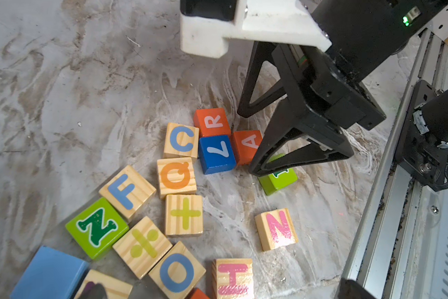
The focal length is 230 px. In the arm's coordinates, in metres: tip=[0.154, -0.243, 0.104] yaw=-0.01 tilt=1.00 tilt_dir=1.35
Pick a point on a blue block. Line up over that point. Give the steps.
Blue block: pixel (47, 285)
Going straight down, the gripper lands at: (191, 294)
Gap right in the picture ≈ -0.088 m
Gap up in the picture ≈ 0.005 m
Picture right, in the arm's axes = (cos(yaw), sin(yaw)) = (cos(-0.01), sin(-0.01)) = (1.000, -0.010)
Picture up, in the arm's axes = (-sin(yaw), cos(yaw)) = (0.010, 1.000)
Move = gap right · picture right + gap up · picture up = -0.088 · (1.000, -0.010) + 0.005 · (0.010, 1.000) = (-0.088, 0.006) m
Goal = tip + move = (0.154, -0.243) + (-0.088, 0.006) = (0.066, -0.237) m
Distance to move = √((-0.088)² + 0.006²) = 0.088 m
Lined up before the move (within 0.02 m)? 0.088 ≥ 0.02, so no
